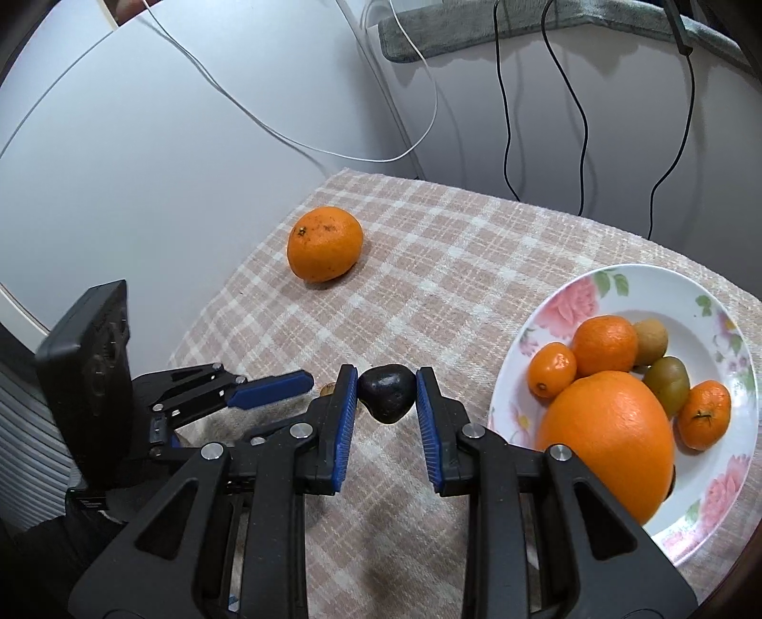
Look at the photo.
What's the z-distance of the flowered plate at <595, 295> from the camera (cm)? A rough figure will do. Answer: 14
The small dark fruit at <387, 392> is how far from the flowered plate at <595, 295> (cm)? A rough figure will do. Answer: 13
